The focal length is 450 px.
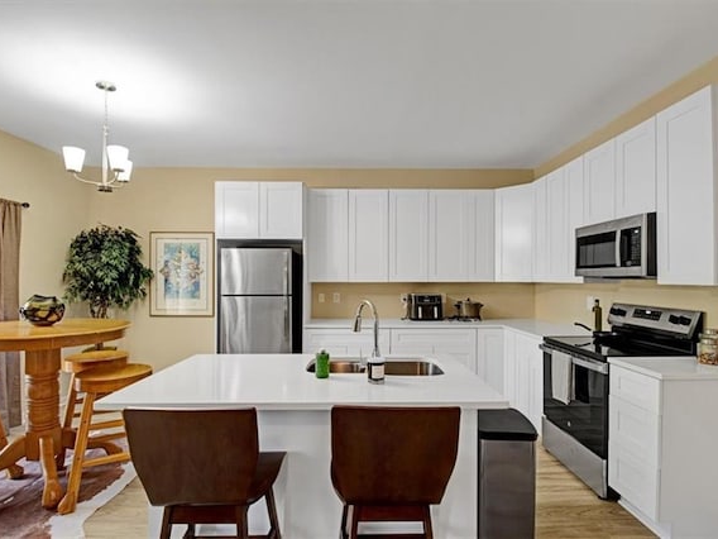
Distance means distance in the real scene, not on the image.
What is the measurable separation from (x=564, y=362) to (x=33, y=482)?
3.68 metres

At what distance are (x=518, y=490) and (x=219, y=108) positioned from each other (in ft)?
10.1

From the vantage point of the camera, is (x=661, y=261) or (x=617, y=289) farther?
(x=617, y=289)

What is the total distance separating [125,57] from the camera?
2.54m

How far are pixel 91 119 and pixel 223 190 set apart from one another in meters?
1.24

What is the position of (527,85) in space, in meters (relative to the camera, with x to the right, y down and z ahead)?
(1.10, -1.20, 2.91)

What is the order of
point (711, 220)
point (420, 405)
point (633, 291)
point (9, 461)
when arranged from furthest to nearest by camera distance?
point (633, 291)
point (9, 461)
point (711, 220)
point (420, 405)

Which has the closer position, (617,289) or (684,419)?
(684,419)

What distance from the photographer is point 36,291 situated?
428 centimetres

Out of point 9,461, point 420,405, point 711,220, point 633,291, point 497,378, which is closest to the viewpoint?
point 420,405

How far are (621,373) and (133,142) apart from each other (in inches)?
170

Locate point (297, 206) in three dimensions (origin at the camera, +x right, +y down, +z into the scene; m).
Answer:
(-0.61, -0.62, 4.39)

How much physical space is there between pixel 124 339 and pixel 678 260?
202 inches

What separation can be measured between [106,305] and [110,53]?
9.93 ft

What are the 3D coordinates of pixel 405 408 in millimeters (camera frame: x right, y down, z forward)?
(157, 473, 1522)

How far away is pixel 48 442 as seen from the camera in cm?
278

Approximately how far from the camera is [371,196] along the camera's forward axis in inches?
185

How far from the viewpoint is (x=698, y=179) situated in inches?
91.2

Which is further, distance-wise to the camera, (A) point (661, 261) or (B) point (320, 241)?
(B) point (320, 241)

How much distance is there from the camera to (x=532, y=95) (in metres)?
3.07

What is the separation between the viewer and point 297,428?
6.47 ft

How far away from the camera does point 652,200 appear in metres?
2.64

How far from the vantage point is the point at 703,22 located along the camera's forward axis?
7.30 ft
